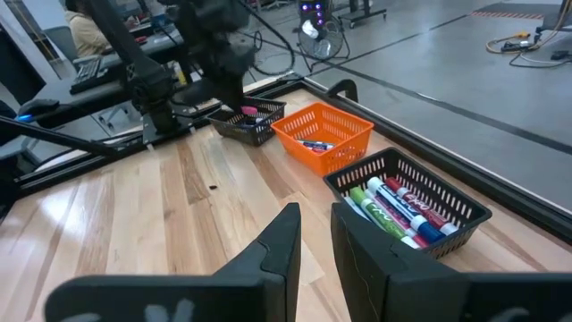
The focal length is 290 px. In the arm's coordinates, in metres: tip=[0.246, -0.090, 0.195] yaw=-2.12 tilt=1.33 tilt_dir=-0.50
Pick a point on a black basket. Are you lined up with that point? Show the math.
Black basket: at (407, 201)
Where the gripper would land, going straight down: below the picture
Offset right in the picture ≈ 0.106 m
Offset up in the picture ≈ 0.188 m
Picture right, in the arm's axes = (cos(yaw), sin(yaw)) = (cos(-2.12), sin(-2.12)) = (-0.522, -0.853)
Picture up, in the arm's axes = (-sin(yaw), cos(yaw)) = (0.853, -0.522)
Move = offset right · picture right + offset up · picture up = 0.106 · (-0.522, -0.853) + 0.188 · (0.853, -0.522) = (0.105, -0.189) m
Target = tip + move = (0.246, -0.090) + (0.105, -0.189) = (0.351, -0.279) m
Length of the move = √(0.105² + (-0.189)²) = 0.216 m
Lined up (within 0.02 m)? 0.216 ≥ 0.02, so no
